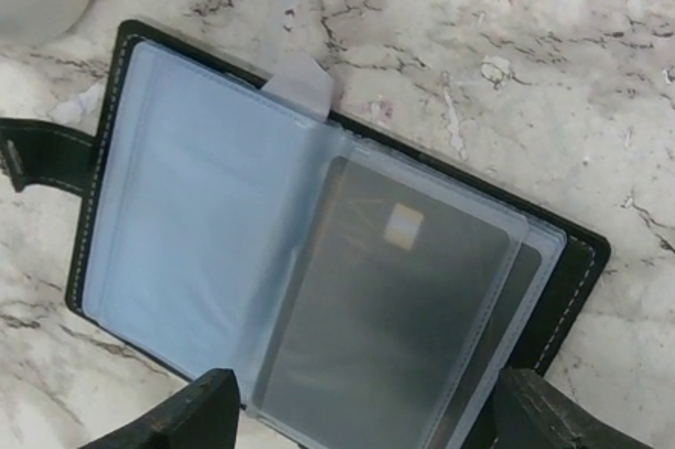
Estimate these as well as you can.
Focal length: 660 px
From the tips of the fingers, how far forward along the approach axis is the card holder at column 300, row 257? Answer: 2.1 inches
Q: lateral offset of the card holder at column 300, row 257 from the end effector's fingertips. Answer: left: 0.8 inches
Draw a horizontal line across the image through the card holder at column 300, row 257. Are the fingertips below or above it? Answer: below
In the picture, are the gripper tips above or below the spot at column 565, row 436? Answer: above
